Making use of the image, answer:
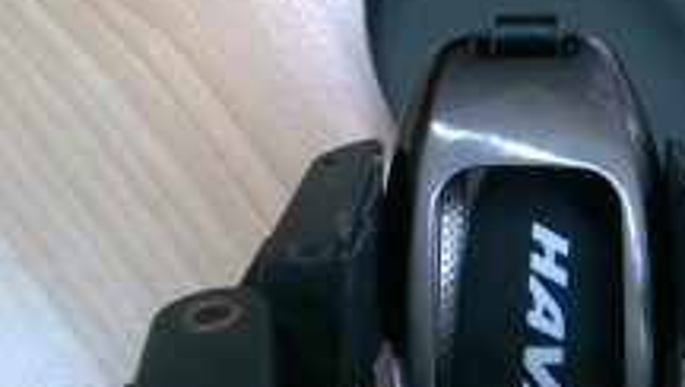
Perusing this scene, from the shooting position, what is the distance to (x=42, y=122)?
23.9 centimetres

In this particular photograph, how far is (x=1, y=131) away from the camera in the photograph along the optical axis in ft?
0.790

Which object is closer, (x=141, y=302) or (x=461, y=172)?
(x=461, y=172)

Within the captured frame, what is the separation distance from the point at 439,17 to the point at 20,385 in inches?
6.63

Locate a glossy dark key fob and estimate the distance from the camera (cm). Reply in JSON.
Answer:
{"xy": [531, 252], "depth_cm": 8.2}

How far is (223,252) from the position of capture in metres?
0.222

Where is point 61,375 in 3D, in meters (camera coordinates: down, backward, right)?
(0.053, -0.223, -0.080)

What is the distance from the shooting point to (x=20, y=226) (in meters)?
0.234

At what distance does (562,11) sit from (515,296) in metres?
0.161

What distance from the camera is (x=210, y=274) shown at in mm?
221

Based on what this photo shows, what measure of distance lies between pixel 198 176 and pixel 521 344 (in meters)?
0.162

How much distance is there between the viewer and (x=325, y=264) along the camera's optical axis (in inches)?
2.77

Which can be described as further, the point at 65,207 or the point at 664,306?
the point at 65,207

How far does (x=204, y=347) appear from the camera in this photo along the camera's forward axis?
0.217 feet

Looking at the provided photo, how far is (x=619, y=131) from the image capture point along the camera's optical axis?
0.083 metres

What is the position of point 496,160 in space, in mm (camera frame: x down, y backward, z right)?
(-4, -83, 19)

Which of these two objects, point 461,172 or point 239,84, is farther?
point 239,84

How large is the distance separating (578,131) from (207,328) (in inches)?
1.92
